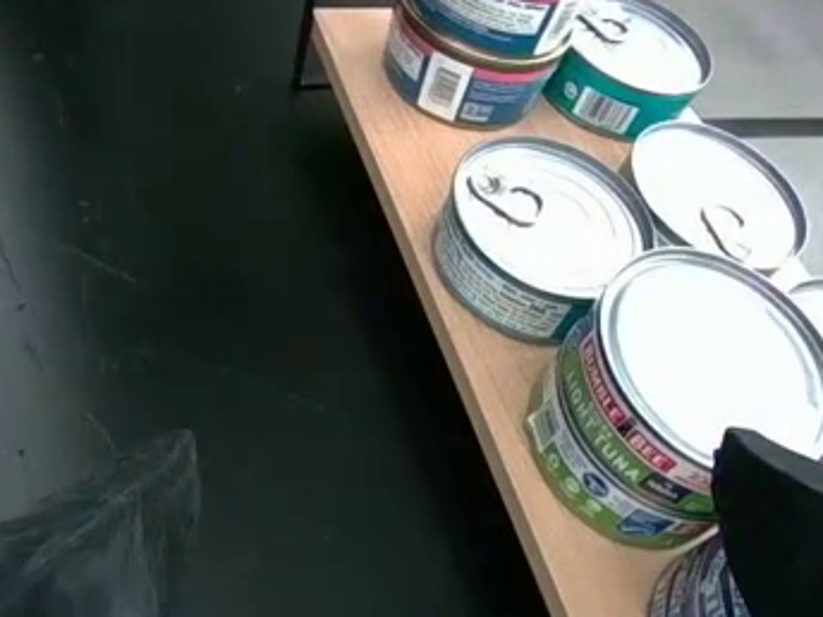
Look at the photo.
Compute the distance along the gripper's forward axis from the finger tips to the tin at column 723, row 202.

24.5 centimetres.

How big is the gap between the gripper tips and the can at column 541, row 228?

21.0 centimetres.

how far sideways is the tin at column 723, row 202 from the tool tip

Right by 13.2 centimetres.

